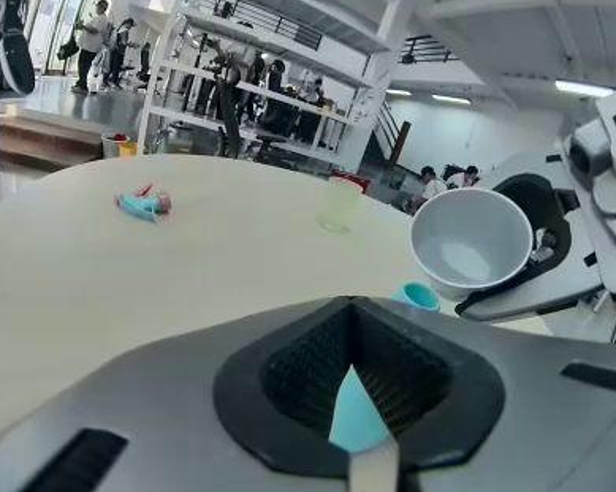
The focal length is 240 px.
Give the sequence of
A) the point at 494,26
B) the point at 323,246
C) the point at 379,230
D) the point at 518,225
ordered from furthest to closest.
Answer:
the point at 494,26 → the point at 379,230 → the point at 323,246 → the point at 518,225

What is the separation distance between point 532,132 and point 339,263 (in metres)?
5.259

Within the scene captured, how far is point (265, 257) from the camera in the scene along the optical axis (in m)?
0.364

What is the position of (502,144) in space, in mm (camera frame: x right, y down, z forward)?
(3875, -1838, 3495)

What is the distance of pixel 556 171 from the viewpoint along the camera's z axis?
0.329ft

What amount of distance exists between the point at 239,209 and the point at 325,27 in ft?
7.814

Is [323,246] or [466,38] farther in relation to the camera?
[466,38]

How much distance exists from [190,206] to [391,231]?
47.1cm

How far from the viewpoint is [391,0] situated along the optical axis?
1.692 m

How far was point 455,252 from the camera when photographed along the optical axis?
16.3 centimetres

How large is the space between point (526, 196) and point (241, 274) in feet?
1.033

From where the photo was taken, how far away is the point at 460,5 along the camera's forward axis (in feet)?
4.561

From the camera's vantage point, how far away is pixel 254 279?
317 mm

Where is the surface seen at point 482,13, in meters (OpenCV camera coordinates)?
(1.979, -2.593, 1.433)

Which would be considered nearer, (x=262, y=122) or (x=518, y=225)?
(x=518, y=225)

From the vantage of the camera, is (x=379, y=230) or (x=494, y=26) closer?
(x=379, y=230)

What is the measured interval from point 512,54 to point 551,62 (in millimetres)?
595

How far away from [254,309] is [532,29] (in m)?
3.574

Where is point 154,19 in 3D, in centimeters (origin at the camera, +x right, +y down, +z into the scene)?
(-481.6, -602.1, 440.4)

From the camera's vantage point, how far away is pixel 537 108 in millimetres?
2728

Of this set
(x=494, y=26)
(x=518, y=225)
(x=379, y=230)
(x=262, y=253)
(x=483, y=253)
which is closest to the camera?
(x=518, y=225)

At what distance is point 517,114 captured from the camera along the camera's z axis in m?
3.089

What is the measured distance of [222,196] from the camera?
0.483 meters
